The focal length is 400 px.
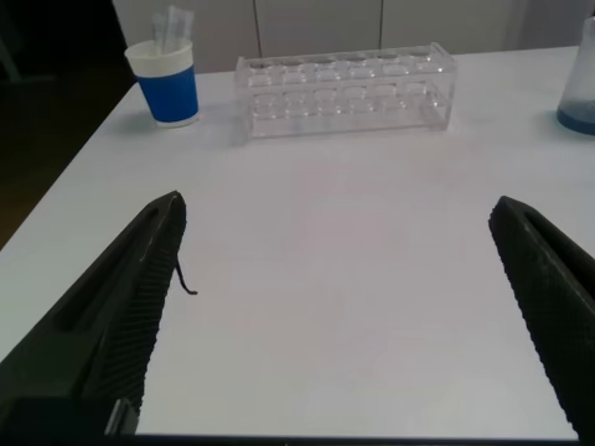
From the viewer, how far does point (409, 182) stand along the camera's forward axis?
383 millimetres

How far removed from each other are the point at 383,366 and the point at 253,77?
34.2 cm

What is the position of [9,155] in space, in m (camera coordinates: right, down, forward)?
(-1.560, -0.366, 2.161)

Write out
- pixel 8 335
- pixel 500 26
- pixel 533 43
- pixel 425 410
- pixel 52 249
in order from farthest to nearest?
pixel 533 43, pixel 500 26, pixel 52 249, pixel 8 335, pixel 425 410

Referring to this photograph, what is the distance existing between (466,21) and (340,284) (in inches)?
42.73

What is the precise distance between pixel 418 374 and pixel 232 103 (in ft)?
1.43

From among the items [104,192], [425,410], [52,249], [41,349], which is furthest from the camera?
[104,192]

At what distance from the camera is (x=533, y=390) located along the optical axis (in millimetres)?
226

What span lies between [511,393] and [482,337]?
3.7 centimetres

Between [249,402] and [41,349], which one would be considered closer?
[41,349]

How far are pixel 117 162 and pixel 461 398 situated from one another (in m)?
0.41

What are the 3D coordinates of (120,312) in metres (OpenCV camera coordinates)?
(-0.034, 0.018, 0.078)

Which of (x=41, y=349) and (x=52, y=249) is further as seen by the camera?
(x=52, y=249)

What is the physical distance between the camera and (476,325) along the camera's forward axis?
10.28 inches

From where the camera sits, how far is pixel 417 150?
16.82 inches

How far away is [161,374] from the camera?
0.825 ft

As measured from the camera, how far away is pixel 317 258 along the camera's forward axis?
31.6 centimetres

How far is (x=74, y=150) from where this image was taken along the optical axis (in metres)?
2.14

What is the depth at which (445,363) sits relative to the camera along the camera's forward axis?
0.24 m

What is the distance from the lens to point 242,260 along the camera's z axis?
0.32m

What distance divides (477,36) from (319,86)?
88.6 centimetres

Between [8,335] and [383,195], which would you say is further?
[383,195]

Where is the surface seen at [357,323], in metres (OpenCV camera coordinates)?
(0.040, 0.068, 0.269)
